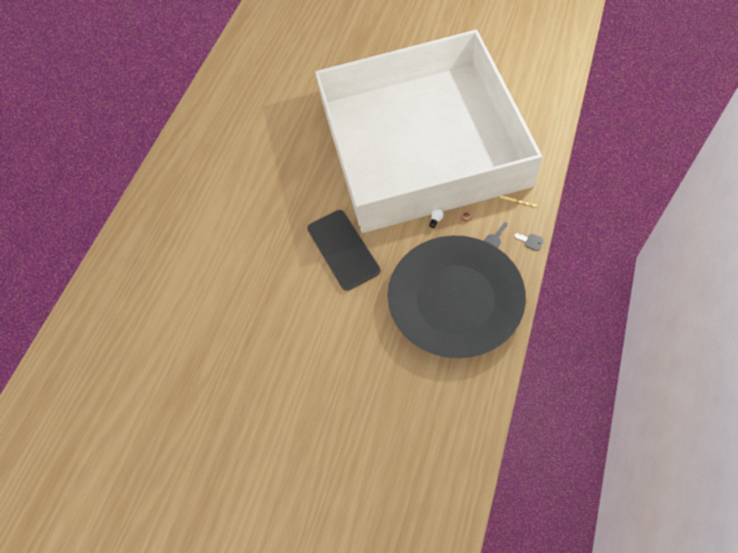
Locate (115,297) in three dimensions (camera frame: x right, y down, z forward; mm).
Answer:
(-418, 34, 997)

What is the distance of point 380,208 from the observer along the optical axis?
37.94 inches

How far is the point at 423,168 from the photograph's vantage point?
105.9cm

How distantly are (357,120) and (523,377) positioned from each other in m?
1.049

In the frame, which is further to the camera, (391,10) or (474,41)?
(391,10)

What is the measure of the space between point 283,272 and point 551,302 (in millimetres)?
1199

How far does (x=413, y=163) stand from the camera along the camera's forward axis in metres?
1.065

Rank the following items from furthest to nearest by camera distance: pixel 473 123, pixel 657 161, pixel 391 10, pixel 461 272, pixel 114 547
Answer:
pixel 657 161 → pixel 391 10 → pixel 473 123 → pixel 461 272 → pixel 114 547

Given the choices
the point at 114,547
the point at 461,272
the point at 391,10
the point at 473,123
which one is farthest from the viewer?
the point at 391,10

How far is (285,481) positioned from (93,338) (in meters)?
0.396

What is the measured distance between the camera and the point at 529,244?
96.7cm

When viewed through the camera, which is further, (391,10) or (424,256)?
(391,10)

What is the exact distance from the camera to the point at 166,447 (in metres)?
0.870

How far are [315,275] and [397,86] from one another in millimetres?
427

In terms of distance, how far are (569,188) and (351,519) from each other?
5.421 ft

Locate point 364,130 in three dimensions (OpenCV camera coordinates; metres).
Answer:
(-0.008, -0.269, 1.112)

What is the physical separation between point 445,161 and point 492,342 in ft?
1.155

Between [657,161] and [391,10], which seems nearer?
[391,10]

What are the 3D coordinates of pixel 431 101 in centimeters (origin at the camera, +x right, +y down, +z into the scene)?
(11.7, -32.7, 113.0)

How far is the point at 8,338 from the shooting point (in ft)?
6.778

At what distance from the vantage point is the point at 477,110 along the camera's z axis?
111.0 centimetres

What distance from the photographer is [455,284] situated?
3.100 feet

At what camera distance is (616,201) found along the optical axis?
2095mm
